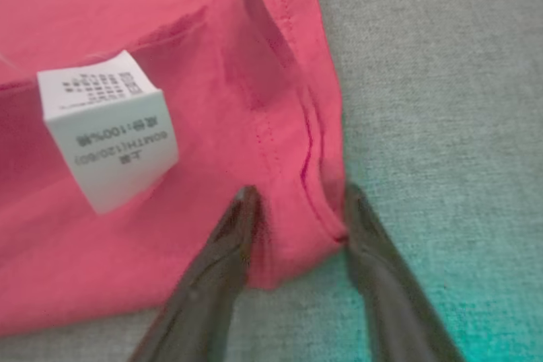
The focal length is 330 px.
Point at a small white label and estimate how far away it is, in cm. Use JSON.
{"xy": [108, 128], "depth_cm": 8.5}
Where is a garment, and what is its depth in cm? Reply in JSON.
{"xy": [293, 235], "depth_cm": 9.5}
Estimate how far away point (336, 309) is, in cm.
8.7
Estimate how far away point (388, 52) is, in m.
0.121
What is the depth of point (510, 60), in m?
0.116
